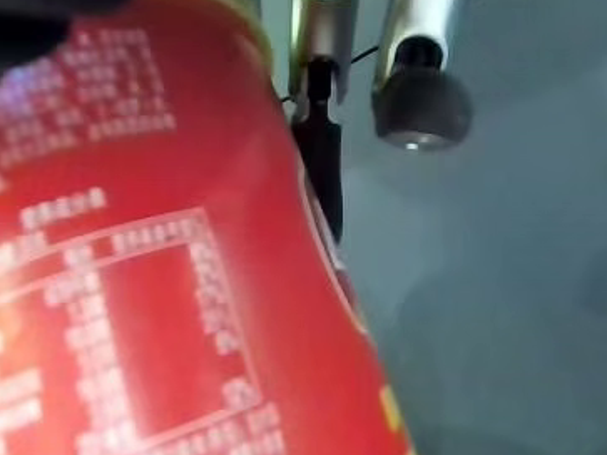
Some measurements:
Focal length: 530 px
What is the Euclidean distance between the point at (260, 449) and the point at (181, 84) in millimetres? Digits only.

49

Depth reading at the point at (224, 395) in millimetres? Digits only.

65

Is the gap between the camera and the point at (380, 353) smaller than 120 mm? Yes or no?

No

How far is it from the point at (224, 395) over to the point at (107, 114) in millimetres? Digits only.

39

